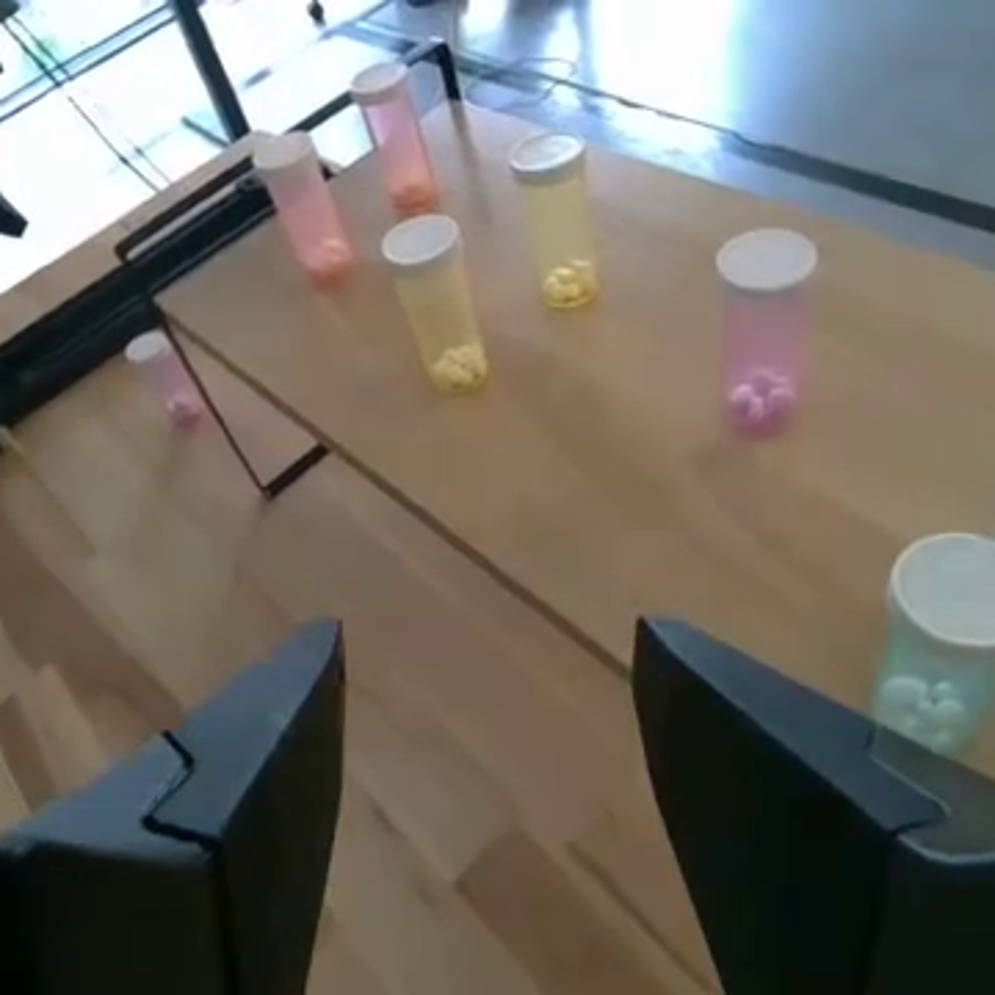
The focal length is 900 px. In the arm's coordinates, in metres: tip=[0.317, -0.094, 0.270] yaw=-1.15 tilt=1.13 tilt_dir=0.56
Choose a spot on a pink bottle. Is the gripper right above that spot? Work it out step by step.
Pink bottle: pixel (766, 261)
Where the gripper would land: (628, 963)
Error right in the image ≈ 0.070 m
Error up in the image ≈ 0.155 m
Image right, in the arm's axes = (cos(yaw), sin(yaw)) = (cos(-1.15), sin(-1.15)) = (0.408, -0.913)
Image up, in the arm's axes = (-sin(yaw), cos(yaw)) = (0.913, 0.408)
Move = error right × image right + error up × image up = 0.070 × (0.408, -0.913) + 0.155 × (0.913, 0.408) = (0.170, -0.001) m
New position = tip + move = (0.317, -0.094) + (0.170, -0.001) = (0.487, -0.095) m
Length of the move = √(0.170² + (-0.001)²) = 0.170 m
Lined up (within 0.02 m)? 0.170 ≥ 0.02, so no
